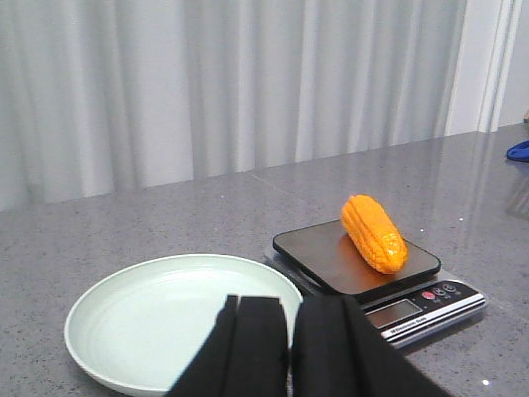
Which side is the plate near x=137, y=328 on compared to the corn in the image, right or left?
Left.
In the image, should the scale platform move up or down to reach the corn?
Up.
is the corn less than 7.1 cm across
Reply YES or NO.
YES.
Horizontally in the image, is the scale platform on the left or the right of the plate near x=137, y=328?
Right.
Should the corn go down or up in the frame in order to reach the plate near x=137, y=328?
Down.
